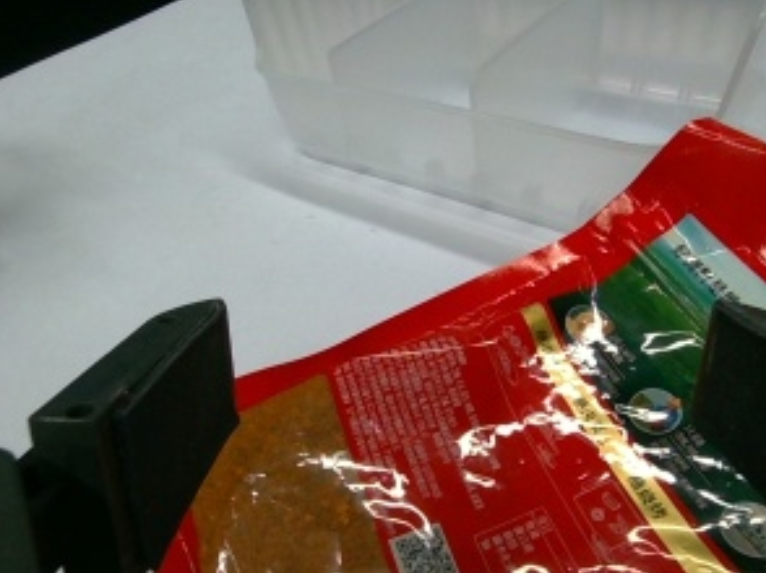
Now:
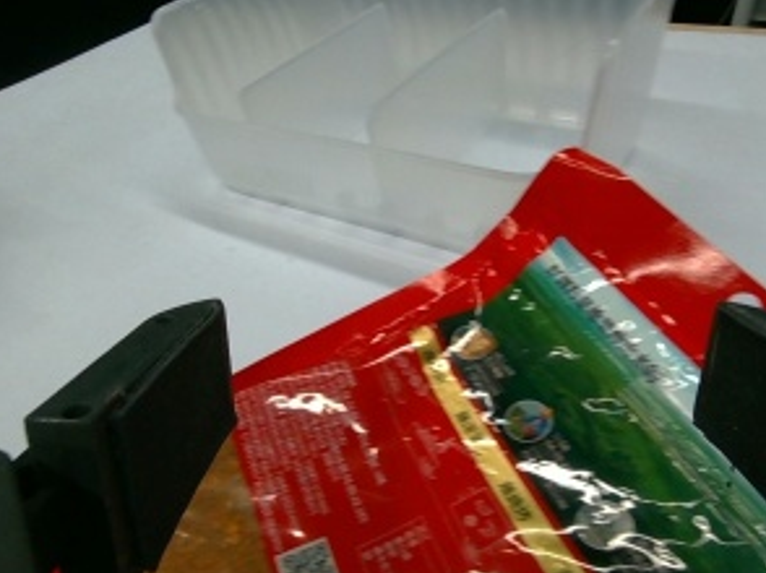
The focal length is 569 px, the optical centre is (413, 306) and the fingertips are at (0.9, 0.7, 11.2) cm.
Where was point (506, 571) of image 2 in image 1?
[642, 572]
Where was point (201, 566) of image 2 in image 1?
[312, 545]
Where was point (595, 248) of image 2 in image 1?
[731, 228]
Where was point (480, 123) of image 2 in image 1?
[572, 94]
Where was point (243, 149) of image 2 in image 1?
[327, 112]
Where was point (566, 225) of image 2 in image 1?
[697, 202]
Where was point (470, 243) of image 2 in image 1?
[575, 219]
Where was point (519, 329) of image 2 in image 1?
[640, 312]
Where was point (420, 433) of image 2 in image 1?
[536, 418]
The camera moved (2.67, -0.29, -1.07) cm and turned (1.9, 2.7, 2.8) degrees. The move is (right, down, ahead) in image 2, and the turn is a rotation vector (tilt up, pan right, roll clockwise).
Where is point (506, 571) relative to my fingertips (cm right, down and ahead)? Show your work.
In image 1: (642, 572)
Lens distortion: small
Without the rotation = (642, 572) rotated by (-1.9, -2.7, -2.8) degrees = (628, 579)
Shift in x = 628 - 506 = 122 px
Pixels from centre = 628 - 413 = 215 px
Depth = (focal length * move right - pixels from centre * move ahead) / shift = (569 * 2.67 - 215 * (-1.07)) / 122 = (1519.23 - (-230.05)) / 122 = 1749.28 / 122 = 14.3 cm
Right of the camera = (x - centre x) * depth / focal length = (506 - 413) * 14.3 / 569 = 2.3 cm
Down from the camera = (y - centre y) * depth / focal length = (571 - 306) * 14.3 / 569 = 6.7 cm
From the fingertips = (right, down, depth) - fingertips = (2.3, 6.7, 14.3) - (0.9, 0.7, 11.2) = (1.4, 6.0, 3.1) cm
Would closing now pinch that exact spot? no
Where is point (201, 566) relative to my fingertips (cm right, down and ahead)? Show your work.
In image 1: (312, 545)
Lens distortion: small
Without the rotation = (312, 545) rotated by (-1.9, -2.7, -2.8) degrees = (295, 575)
Shift in x = 295 - 201 = 94 px
Pixels from centre = 295 - 413 = -118 px
Depth = (focal length * move right - pixels from centre * move ahead) / shift = (569 * 2.67 - (-118) * (-1.07)) / 94 = (1519.23 - 126.26) / 94 = 1392.97 / 94 = 14.8 cm
Right of the camera = (x - centre x) * depth / focal length = (201 - 413) * 14.8 / 569 = -5.5 cm
Down from the camera = (y - centre y) * depth / focal length = (566 - 306) * 14.8 / 569 = 6.8 cm
From the fingertips = (right, down, depth) - fingertips = (-5.5, 6.8, 14.8) - (0.9, 0.7, 11.2) = (-6.4, 6.1, 3.6) cm
Would closing now pinch that exact spot? no
